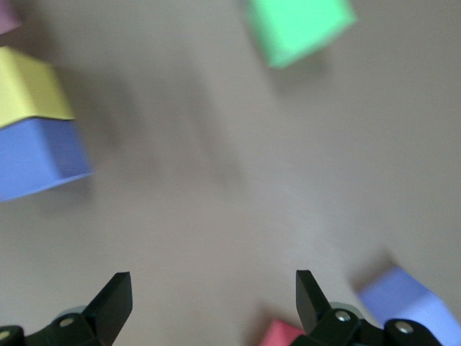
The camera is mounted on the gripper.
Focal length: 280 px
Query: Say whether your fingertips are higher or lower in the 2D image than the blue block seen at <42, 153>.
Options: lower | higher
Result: lower
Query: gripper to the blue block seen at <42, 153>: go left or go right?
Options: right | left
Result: left
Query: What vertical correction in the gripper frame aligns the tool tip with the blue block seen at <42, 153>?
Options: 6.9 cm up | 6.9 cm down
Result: 6.9 cm up
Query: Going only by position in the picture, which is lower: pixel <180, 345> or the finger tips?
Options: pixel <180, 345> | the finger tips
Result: pixel <180, 345>
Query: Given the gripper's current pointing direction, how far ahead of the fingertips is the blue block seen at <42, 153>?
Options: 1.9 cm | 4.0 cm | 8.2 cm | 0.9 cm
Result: 8.2 cm
